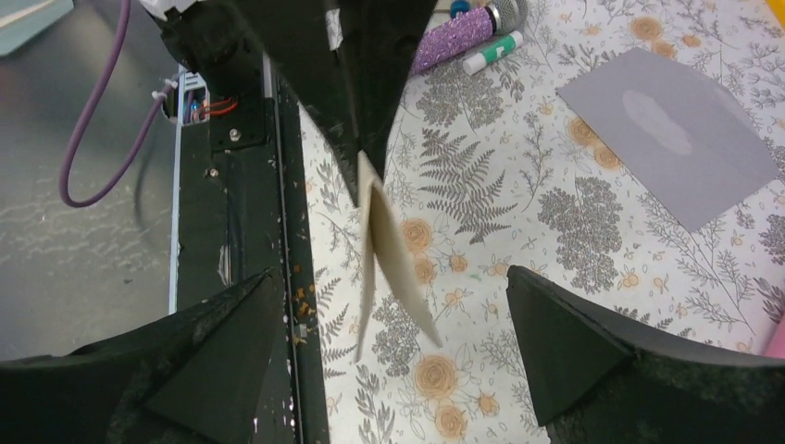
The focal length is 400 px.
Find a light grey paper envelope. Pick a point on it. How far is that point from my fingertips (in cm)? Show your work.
Where the fingertips would meet: pixel (394, 275), depth ≈ 14.9 cm
Light grey paper envelope: pixel (671, 122), depth ≈ 46.1 cm
Ahead = object depth - fingertip depth = 46.1 - 14.9 = 31.2 cm
Right of the fingertips ≈ 32.2 cm
Down from the fingertips ≈ -14.0 cm
Straight-line distance = √(ahead² + right² + down²) = √(31.2² + 32.2² + (-14.0)²) = 47.0 cm
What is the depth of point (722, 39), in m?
0.497
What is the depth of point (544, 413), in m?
0.114
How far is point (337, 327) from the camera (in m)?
0.411
